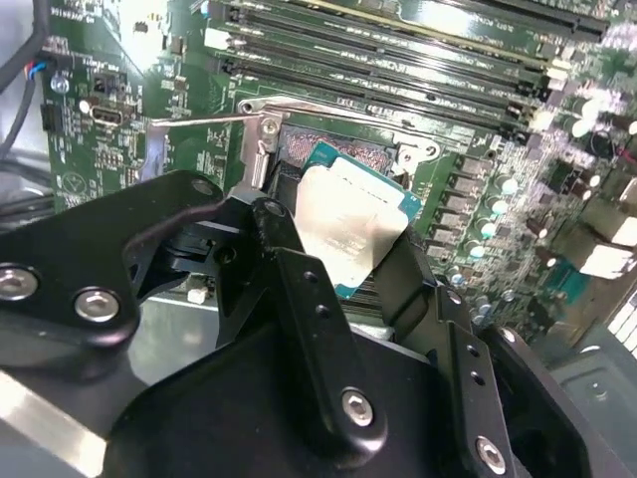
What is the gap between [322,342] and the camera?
0.073 m

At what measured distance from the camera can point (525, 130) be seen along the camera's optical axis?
0.184m

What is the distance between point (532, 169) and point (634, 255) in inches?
2.67

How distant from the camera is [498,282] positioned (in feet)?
0.808

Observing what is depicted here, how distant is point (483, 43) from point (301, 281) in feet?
0.511

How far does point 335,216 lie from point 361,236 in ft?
0.044

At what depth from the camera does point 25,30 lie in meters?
0.186

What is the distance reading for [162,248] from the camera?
0.340 feet

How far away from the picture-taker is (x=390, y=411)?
0.076 m

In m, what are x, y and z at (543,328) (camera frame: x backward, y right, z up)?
(-0.239, 0.139, -0.056)

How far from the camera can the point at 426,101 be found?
19.0 centimetres

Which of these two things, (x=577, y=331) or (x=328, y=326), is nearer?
(x=328, y=326)

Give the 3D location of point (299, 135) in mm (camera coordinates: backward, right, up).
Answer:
(-196, -9, 50)

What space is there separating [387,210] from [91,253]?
4.15 inches

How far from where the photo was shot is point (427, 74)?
7.25 inches

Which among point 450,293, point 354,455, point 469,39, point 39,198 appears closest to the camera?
point 354,455

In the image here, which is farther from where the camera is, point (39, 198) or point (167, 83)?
point (39, 198)

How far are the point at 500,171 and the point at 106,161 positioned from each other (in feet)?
0.684

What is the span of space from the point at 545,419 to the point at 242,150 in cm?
16.0

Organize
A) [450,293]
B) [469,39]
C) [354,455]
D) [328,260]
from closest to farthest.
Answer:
[354,455], [450,293], [328,260], [469,39]

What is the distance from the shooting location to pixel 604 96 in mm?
191

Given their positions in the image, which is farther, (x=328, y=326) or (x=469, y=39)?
(x=469, y=39)

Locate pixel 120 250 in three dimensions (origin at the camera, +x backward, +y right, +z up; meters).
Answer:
(-0.075, -0.037, -0.003)
